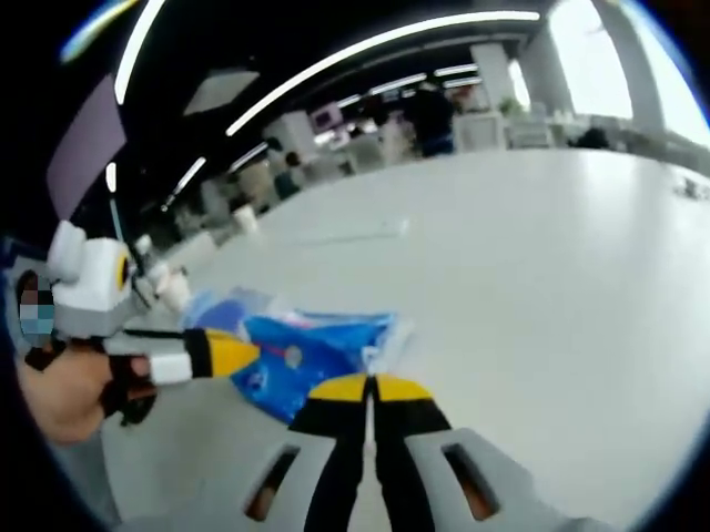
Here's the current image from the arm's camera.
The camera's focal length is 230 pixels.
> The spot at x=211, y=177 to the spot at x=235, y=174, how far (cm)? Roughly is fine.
About 54 cm apart.
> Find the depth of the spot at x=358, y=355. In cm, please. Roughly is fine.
It's roughly 14 cm from the lens.
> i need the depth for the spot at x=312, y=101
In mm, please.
It's 3565 mm away.
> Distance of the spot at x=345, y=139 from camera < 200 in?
yes
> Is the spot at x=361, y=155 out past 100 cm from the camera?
yes
